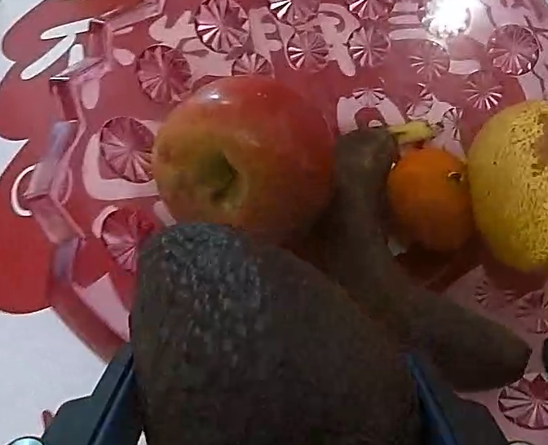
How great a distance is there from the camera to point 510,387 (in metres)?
0.154

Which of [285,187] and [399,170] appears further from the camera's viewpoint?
[399,170]

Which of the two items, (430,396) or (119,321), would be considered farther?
(119,321)

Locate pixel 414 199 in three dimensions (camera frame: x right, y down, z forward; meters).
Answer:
(0.056, -0.009, 0.196)

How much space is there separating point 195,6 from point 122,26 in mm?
41

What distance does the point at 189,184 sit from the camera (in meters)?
0.164

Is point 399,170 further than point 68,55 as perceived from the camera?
No

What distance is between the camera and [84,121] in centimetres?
17.5

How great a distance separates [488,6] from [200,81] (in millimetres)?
159

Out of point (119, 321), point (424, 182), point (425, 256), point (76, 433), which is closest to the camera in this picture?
point (76, 433)

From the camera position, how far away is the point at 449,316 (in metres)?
0.165

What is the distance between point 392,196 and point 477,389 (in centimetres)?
8.5

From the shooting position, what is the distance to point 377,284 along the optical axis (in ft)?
0.570

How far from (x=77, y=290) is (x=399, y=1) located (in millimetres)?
218

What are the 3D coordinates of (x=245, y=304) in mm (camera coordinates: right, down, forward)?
(-5, 14, 87)

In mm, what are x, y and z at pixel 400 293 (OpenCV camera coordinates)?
(44, 25, 171)

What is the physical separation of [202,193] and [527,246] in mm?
118

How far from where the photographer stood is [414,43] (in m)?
0.256

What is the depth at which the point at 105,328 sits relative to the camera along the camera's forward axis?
0.437 feet

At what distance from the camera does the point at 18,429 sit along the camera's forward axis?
17.7cm

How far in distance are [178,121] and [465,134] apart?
16.1 centimetres

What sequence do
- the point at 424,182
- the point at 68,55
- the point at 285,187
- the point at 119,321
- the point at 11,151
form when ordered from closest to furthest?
1. the point at 119,321
2. the point at 285,187
3. the point at 424,182
4. the point at 11,151
5. the point at 68,55

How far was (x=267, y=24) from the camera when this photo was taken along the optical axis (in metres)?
0.242
